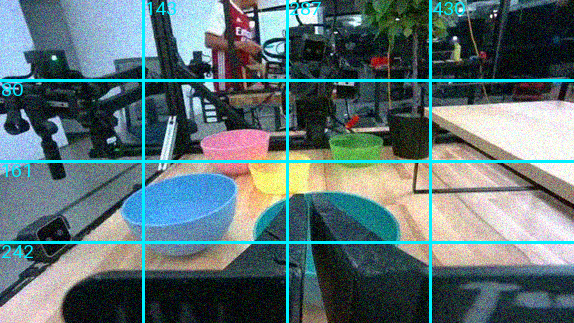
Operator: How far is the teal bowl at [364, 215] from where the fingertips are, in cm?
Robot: 25.3
